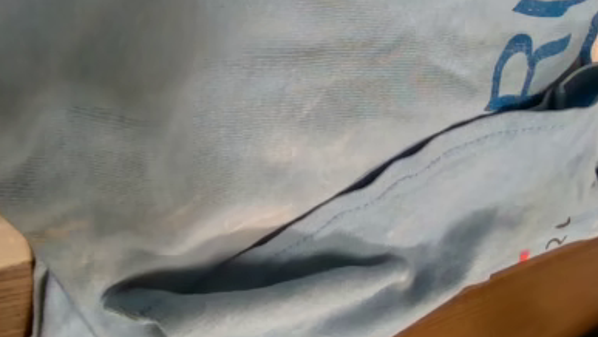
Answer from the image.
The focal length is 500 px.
pixel <53, 313> to pixel <189, 177> dist (cm): 6
pixel <436, 155> range from camera (cm): 19
farthest of pixel <53, 313> and pixel <51, 204>: pixel <53, 313>
pixel <436, 155> → pixel <51, 204> length (cm): 13
